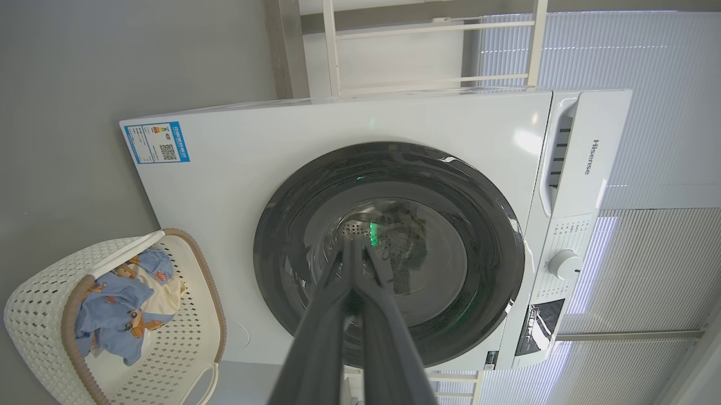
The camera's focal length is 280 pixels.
> What does the white round knob measure across? Answer in a sentence.
The estimated width of the white round knob is 4.8 centimetres.
> If I'm looking through this camera, how far away is the white round knob? Answer in a sentence.
The white round knob is at a depth of 45.8 centimetres.
